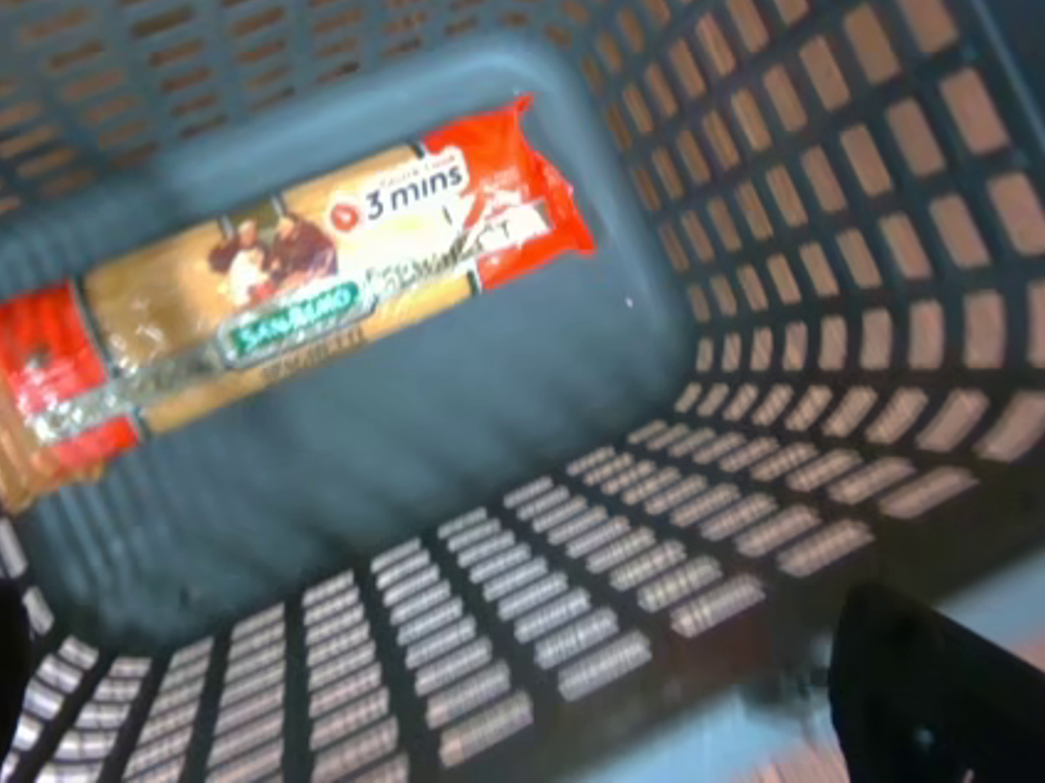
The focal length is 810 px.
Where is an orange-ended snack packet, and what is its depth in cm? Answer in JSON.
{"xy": [104, 359], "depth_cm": 38.1}
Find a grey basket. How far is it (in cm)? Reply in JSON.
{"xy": [527, 532], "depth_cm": 34.9}
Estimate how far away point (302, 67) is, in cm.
38.6
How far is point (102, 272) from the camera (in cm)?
38.7
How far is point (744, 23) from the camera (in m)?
0.32
